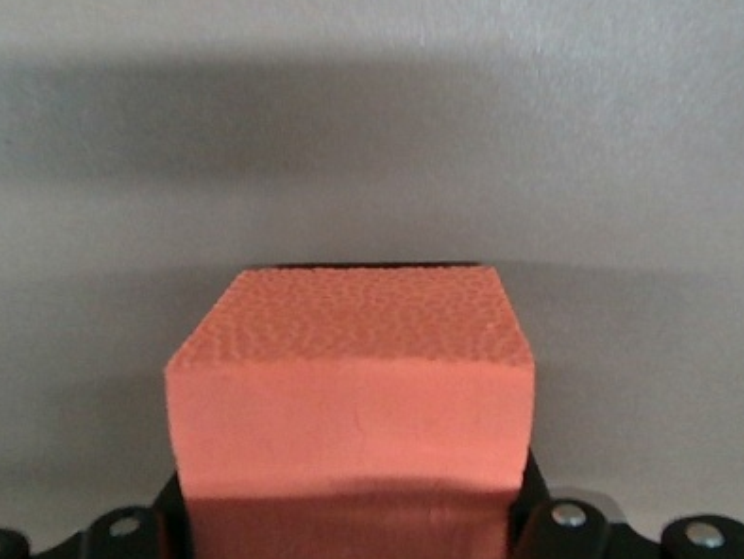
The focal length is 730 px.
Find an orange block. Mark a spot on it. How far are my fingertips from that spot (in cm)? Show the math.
Where the fingertips would meet: at (366, 459), depth: about 16.4 cm
Orange block: at (348, 406), depth: about 12.6 cm
Ahead = object depth - fingertip depth = 12.6 - 16.4 = -3.8 cm
Right of the fingertips: about -0.1 cm
Down from the fingertips: about -2.3 cm
Distance = sqrt(ahead^2 + right^2 + down^2) = sqrt((-3.8)^2 + (-0.1)^2 + (-2.3)^2) = 4.4 cm
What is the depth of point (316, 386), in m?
0.12
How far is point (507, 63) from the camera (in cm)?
16.8
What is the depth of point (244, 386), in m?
0.12
